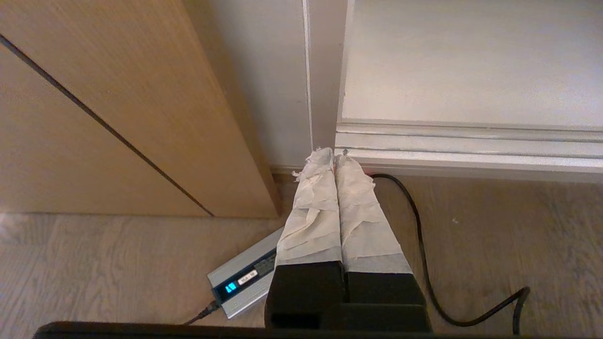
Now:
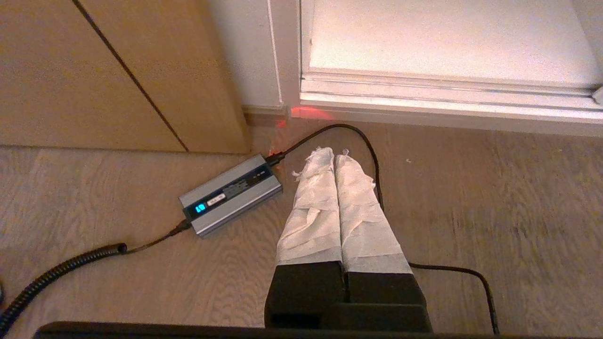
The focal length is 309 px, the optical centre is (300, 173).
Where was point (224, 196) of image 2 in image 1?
[256, 273]
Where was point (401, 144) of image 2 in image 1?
[446, 201]
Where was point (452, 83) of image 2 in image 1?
[501, 131]
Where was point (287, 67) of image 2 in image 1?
[323, 133]
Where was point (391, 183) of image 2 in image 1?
[437, 248]
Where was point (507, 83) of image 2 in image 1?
[565, 129]
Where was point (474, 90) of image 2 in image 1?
[527, 139]
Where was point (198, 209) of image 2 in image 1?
[228, 288]
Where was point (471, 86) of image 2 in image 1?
[524, 135]
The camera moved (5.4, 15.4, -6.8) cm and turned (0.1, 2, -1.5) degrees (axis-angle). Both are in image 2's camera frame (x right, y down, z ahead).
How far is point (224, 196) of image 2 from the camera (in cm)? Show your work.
In image 1: (256, 273)
Lens distortion: small
Corrected for the turn = (256, 273) rotated by (-0.1, -2, 1.5) degrees = (242, 273)
Disparity in y = 273 - 196 = 77 px
Pixels from centre = 273 - 173 = 100 px
Depth = (focal length * move down - pixels from centre * move ahead) / disparity = (309 * 15.4 - 100 * (-6.8)) / 77 = (4758.6 - (-680)) / 77 = 5438.6 / 77 = 70.6 cm
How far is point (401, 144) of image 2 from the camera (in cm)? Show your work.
In image 1: (446, 201)
Lens distortion: small
Corrected for the turn = (446, 201) rotated by (-0.1, -2, 1.5) degrees = (432, 205)
Disparity in y = 205 - 144 = 61 px
Pixels from centre = 205 - 173 = 32 px
Depth = (focal length * move down - pixels from centre * move ahead) / disparity = (309 * 15.4 - 32 * (-6.8)) / 61 = (4758.6 - (-217.6)) / 61 = 4976.2 / 61 = 81.6 cm
